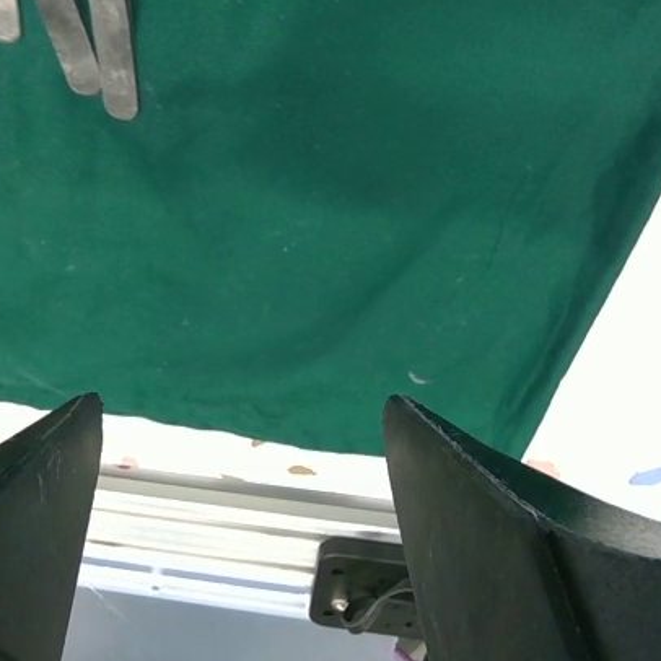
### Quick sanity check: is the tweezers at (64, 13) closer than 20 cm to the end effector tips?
yes

